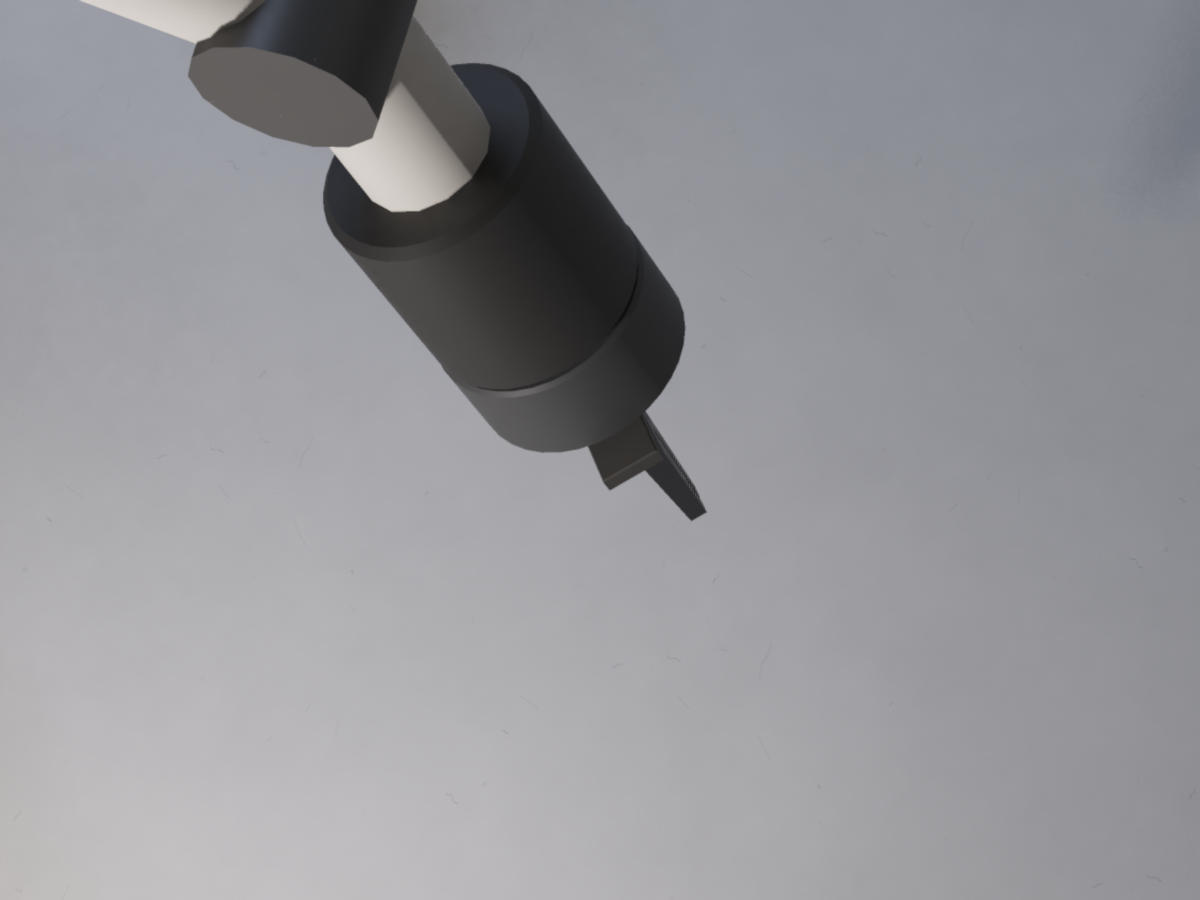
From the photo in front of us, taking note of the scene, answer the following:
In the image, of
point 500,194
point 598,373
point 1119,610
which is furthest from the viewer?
point 1119,610

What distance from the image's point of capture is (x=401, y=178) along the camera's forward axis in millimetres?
869

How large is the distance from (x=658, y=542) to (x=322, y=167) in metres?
0.224

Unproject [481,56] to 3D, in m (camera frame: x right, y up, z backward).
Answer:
(-0.052, 0.173, -1.303)

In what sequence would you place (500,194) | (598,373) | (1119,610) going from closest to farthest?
(500,194), (598,373), (1119,610)

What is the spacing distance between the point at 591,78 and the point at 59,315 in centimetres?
25.3

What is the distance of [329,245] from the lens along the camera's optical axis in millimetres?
1271

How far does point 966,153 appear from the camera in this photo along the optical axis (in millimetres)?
1288

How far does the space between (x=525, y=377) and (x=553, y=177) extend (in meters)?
0.070

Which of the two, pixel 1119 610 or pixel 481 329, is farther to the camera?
pixel 1119 610

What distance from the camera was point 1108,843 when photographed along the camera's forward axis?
118.2 cm

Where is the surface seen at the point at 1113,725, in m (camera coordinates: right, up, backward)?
(0.208, -0.112, -1.199)

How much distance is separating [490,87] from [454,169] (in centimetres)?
3.7

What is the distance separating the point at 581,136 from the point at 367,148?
43.8 centimetres

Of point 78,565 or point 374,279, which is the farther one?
point 78,565

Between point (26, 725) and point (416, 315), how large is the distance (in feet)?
1.225

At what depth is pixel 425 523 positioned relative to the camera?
48.33 inches

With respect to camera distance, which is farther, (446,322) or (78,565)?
(78,565)

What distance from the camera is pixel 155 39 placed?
1.305 meters

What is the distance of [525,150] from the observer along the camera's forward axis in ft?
2.873

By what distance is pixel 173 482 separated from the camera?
123.3cm

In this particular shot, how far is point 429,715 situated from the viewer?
3.934ft

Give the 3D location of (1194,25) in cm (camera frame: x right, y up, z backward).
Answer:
(26.3, 18.8, -131.0)
